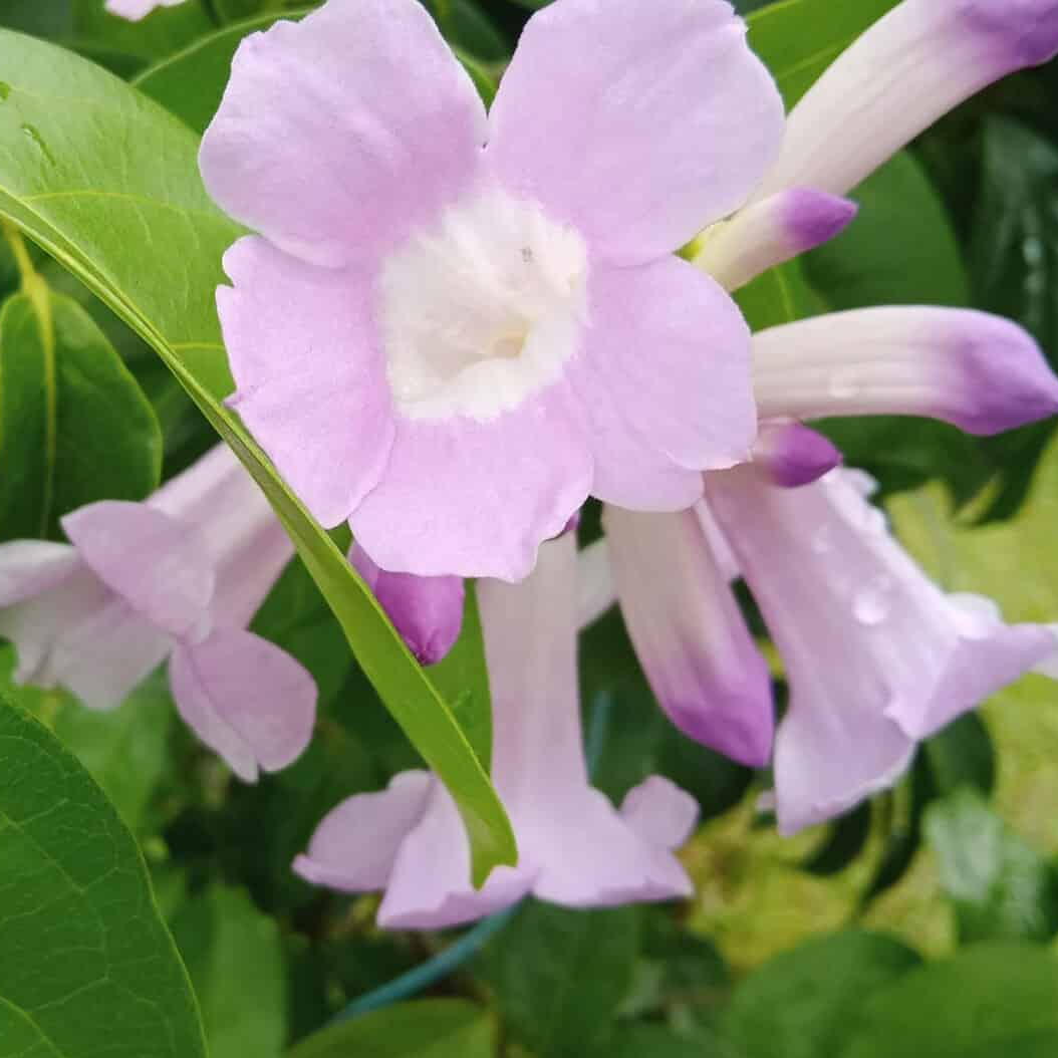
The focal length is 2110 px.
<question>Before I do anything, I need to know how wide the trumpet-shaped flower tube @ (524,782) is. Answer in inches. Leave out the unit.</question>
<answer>1.8</answer>
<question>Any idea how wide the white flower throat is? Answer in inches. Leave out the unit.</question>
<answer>0.8</answer>
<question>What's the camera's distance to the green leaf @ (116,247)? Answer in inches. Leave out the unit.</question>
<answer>7.2</answer>
